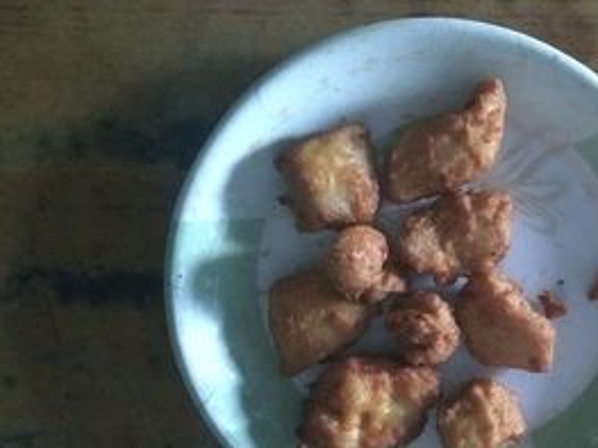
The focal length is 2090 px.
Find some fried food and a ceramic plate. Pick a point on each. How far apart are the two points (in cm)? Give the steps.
Fried food: pixel (367, 408), depth ≈ 70.1 cm
Ceramic plate: pixel (553, 246), depth ≈ 72.5 cm
Offset in the image plane ≈ 8.3 cm
Depth offset = 72.5 - 70.1 = 2.4 cm
Distance = √(offset in the image plane² + depth offset²) = √(8.3² + 2.4²) = 8.6 cm
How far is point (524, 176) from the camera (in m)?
0.72
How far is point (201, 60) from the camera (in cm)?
71.2
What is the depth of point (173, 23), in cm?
71.1
